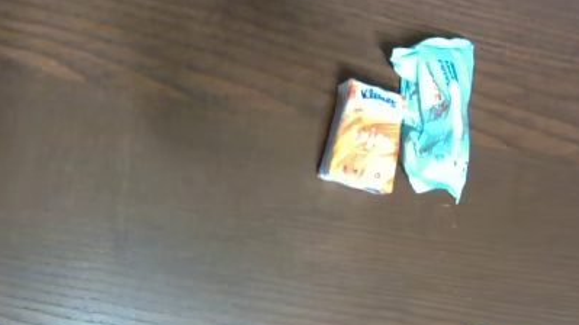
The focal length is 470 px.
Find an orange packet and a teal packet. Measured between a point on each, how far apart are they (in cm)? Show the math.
Orange packet: at (362, 151), depth: about 33.3 cm
Teal packet: at (433, 66), depth: about 33.7 cm
Gap across the image: about 8.1 cm
Depth gap = 33.7 - 33.3 = 0.4 cm
Straight-line distance = sqrt(gap across the image^2 + depth gap^2) = sqrt(8.1^2 + 0.4^2) = 8.1 cm
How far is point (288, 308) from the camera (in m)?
0.353
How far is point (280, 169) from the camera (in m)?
0.358
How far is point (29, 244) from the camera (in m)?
0.330
